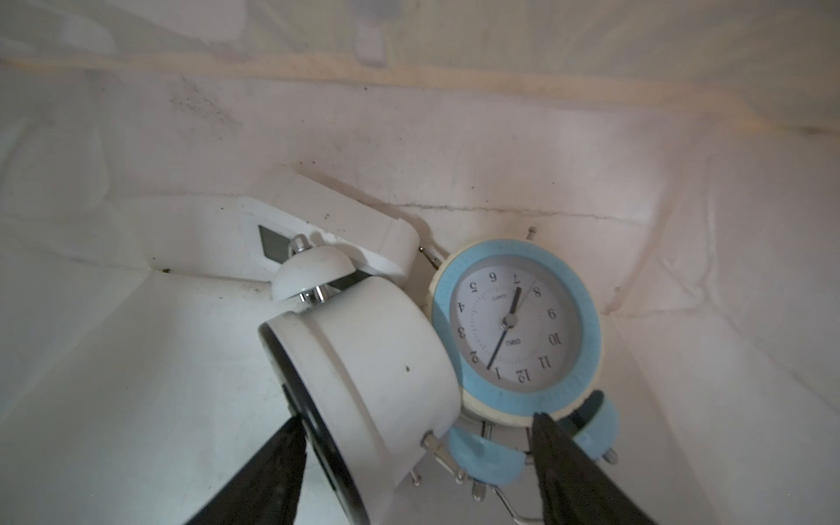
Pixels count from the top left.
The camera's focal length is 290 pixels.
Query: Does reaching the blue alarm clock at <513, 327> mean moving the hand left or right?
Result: right
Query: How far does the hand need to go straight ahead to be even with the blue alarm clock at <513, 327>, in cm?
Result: 4.7
